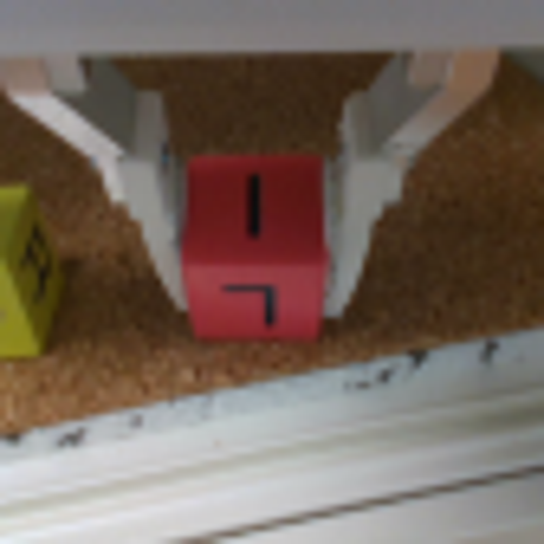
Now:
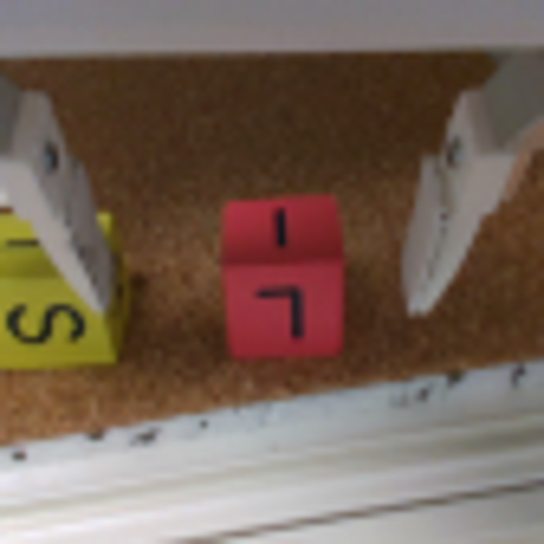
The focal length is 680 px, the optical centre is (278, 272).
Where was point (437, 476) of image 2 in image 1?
[398, 467]
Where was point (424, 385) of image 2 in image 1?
[385, 366]
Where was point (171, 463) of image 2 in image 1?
[100, 465]
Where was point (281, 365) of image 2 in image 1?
[224, 351]
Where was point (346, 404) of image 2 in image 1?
[298, 391]
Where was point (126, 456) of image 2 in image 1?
[49, 460]
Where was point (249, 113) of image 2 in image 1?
[202, 82]
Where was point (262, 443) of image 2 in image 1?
[204, 439]
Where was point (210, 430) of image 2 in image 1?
[145, 427]
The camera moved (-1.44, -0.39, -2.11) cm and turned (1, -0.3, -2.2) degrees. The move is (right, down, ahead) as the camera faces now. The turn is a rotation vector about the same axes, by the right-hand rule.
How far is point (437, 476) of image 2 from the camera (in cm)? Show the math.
In image 1: (398, 467)
Lens distortion: small
Corrected for the turn = (398, 467) rotated by (-1, 0.3, 2.2) degrees = (394, 485)
Parallax in x = 394 − 437 = -43 px
Pixels from centre = 394 − 278 = 116 px
Depth = (focal length × move right − pixels from centre × move ahead) ÷ parallax = (680 × (-1.44) − 116 × (-2.11)) ÷ (-43) = (-979.2 − (-244.76)) ÷ (-43) = -734.44 ÷ (-43) = 17.1 cm
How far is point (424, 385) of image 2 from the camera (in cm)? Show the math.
In image 1: (385, 366)
Lens distortion: small
Corrected for the turn = (385, 366) rotated by (-1, 0.3, 2.2) degrees = (385, 382)
Parallax in x = 385 − 424 = -39 px
Pixels from centre = 385 − 278 = 107 px
Depth = (focal length × move right − pixels from centre × move ahead) ÷ parallax = (680 × (-1.44) − 107 × (-2.11)) ÷ (-39) = (-979.2 − (-225.77)) ÷ (-39) = -753.43 ÷ (-39) = 19.3 cm
